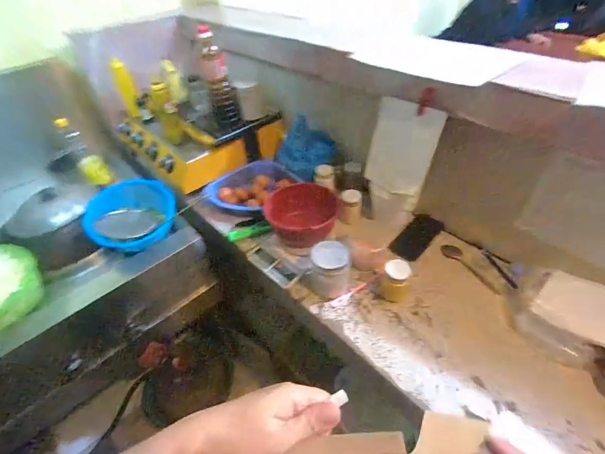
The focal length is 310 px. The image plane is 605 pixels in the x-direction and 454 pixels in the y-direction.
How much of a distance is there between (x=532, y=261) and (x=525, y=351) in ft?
0.703

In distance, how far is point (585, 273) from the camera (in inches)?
26.17

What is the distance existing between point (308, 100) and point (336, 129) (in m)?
0.130

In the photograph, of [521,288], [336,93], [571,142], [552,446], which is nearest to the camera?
[552,446]

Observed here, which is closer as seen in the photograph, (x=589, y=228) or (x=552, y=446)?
(x=552, y=446)

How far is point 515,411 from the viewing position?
54.2cm

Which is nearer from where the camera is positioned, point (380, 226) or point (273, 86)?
point (380, 226)

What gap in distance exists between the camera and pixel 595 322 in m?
0.584

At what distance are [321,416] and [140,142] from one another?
1.054 m

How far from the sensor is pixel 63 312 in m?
0.814

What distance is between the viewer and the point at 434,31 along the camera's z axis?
7.776 ft

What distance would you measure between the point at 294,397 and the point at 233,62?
3.514ft

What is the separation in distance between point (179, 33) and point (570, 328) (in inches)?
58.88

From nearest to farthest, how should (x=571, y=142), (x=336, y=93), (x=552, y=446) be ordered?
(x=552, y=446) → (x=571, y=142) → (x=336, y=93)

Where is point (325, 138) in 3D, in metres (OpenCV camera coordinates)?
(0.076, -0.287, 1.022)

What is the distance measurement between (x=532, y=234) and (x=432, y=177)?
25.1 centimetres

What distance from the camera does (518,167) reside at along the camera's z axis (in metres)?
0.671

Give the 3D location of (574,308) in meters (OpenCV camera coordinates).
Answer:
(0.521, 0.156, 0.603)

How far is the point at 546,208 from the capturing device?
0.667 meters

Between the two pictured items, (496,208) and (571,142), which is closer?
(571,142)

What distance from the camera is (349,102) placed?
3.141ft

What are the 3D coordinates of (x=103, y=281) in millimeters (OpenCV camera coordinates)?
(-556, 151, 878)

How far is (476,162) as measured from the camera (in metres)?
0.722
